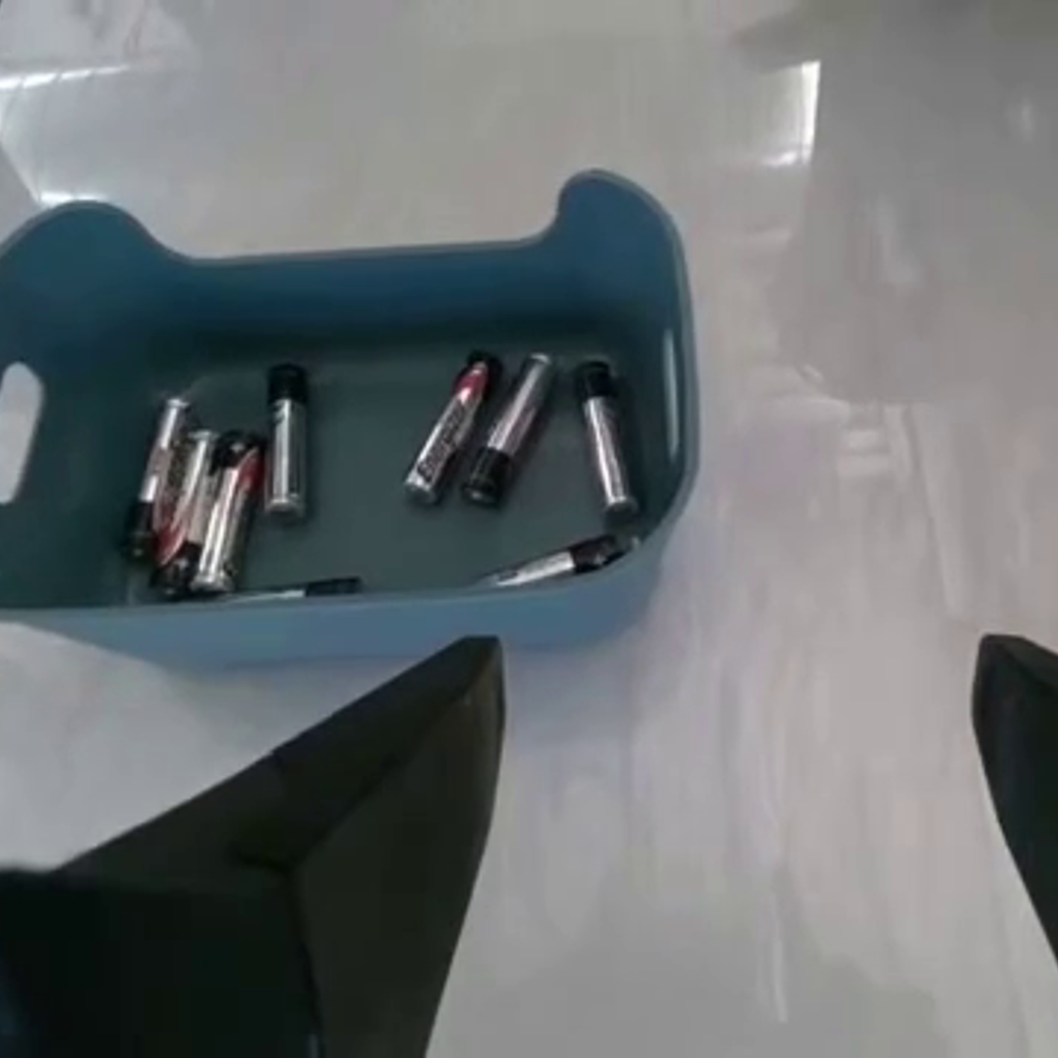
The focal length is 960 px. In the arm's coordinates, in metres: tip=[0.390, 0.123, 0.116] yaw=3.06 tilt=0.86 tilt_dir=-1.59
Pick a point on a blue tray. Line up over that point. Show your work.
Blue tray: pixel (77, 574)
Spot straight below the gripper: (742, 860)
Gap right in the picture ≈ -0.157 m
Gap up in the picture ≈ 0.061 m
Picture right, in the arm's axes = (cos(yaw), sin(yaw)) = (cos(3.06), sin(3.06)) = (-0.997, 0.082)
Picture up, in the arm's axes = (-sin(yaw), cos(yaw)) = (-0.082, -0.997)
Move = gap right * picture right + gap up * picture up = -0.157 * (-0.997, 0.082) + 0.061 * (-0.082, -0.997) = (0.152, -0.074) m
New position = tip + move = (0.390, 0.123) + (0.152, -0.074) = (0.542, 0.049) m
Length of the move = sqrt(0.152^2 + (-0.074)^2) = 0.169 m
Lined up already (within 0.02 m)? 0.169 >= 0.02, so no
